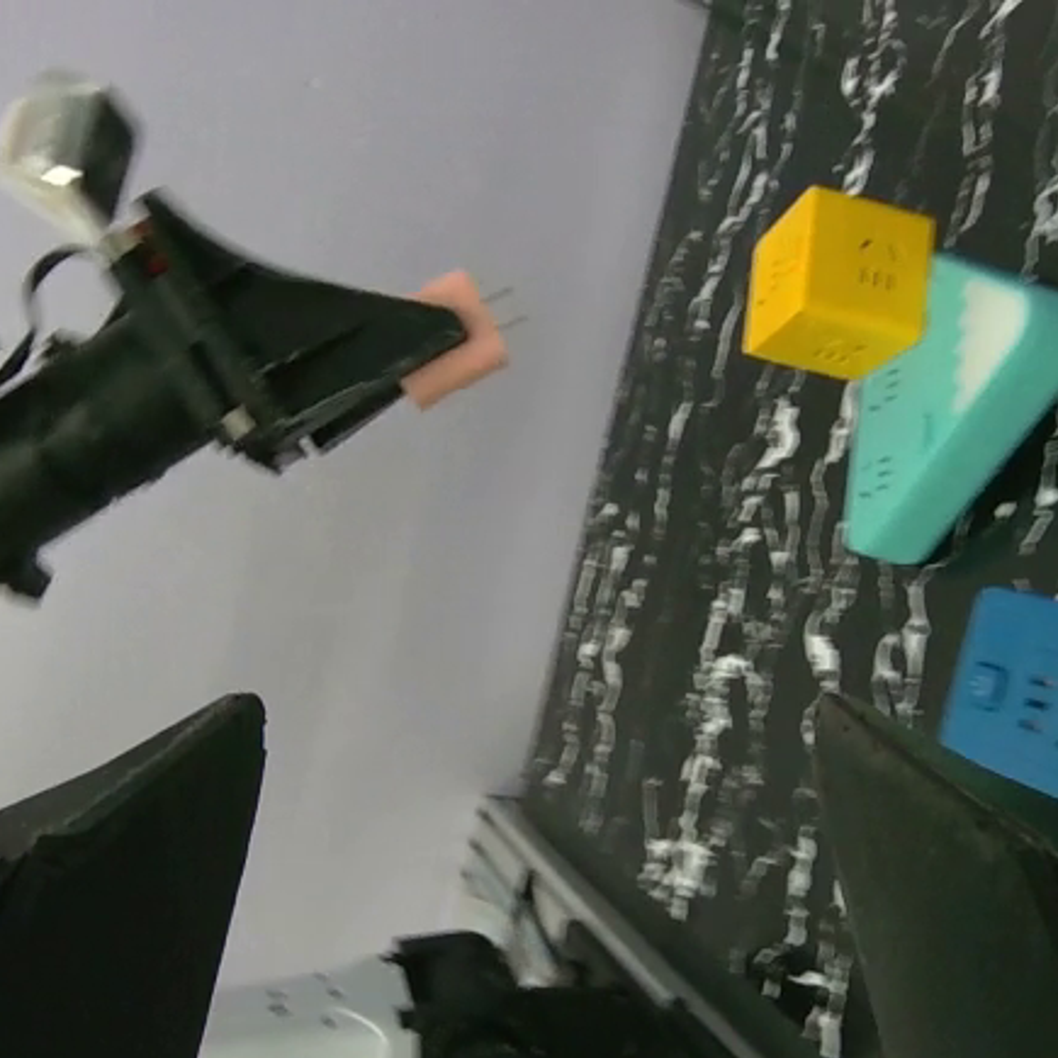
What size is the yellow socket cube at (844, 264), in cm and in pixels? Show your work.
Physical span ≈ 7.8 cm
Edges: (820, 373), (859, 198)
Span in pixels = √((859 - 820)² + (373 - 198)²) = 179 px
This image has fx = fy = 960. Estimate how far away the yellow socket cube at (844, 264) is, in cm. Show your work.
Depth = focal length × physical span / span in pixels = 960 × 7.8 / 179 = 41.8 cm
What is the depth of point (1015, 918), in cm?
8.6
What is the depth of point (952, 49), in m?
0.485
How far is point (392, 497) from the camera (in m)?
0.783
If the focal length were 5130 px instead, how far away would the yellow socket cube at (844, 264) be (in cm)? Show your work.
Depth = focal length × physical span / span in pixels = 5130 × 7.8 / 179 = 223.5 cm
